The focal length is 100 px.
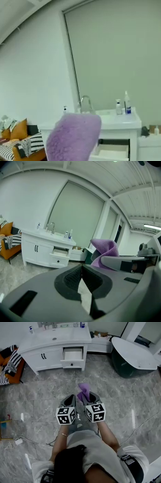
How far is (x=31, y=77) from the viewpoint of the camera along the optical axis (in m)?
1.742

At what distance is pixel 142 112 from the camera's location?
1.215 metres

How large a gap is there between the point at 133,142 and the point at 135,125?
158mm

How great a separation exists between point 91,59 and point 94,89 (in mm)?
427

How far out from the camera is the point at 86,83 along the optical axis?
153.7cm

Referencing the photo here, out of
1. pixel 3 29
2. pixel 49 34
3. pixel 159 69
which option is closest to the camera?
pixel 159 69

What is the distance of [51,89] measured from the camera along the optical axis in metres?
1.548

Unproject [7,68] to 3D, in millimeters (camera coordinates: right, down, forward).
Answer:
(-1612, -353, 2101)

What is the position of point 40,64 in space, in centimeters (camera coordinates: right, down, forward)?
(-65.3, -27.4, 168.5)

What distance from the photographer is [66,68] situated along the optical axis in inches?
58.22

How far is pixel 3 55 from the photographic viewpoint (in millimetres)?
2246

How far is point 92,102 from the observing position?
1472mm

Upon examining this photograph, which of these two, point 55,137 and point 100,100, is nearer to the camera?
point 55,137

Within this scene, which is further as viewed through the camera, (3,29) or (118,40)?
(3,29)

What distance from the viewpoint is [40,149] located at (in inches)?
47.84

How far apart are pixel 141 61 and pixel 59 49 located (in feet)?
3.699

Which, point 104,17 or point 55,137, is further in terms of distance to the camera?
point 104,17

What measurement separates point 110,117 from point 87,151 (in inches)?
41.01

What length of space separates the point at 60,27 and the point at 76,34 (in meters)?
0.268

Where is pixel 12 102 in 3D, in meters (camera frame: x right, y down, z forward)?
(-1.493, 0.404, 1.968)

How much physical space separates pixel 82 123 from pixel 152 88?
4.736 ft

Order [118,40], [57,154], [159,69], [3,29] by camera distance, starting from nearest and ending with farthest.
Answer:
[57,154] < [159,69] < [118,40] < [3,29]

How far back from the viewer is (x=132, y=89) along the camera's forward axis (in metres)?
1.300
